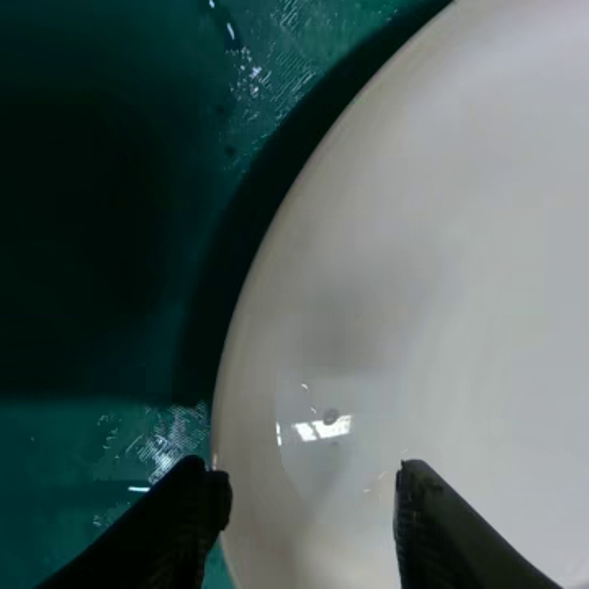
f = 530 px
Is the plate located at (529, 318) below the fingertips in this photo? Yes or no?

no

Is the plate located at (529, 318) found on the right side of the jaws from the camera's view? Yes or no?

yes

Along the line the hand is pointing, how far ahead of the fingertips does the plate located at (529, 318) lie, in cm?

3.5 centimetres

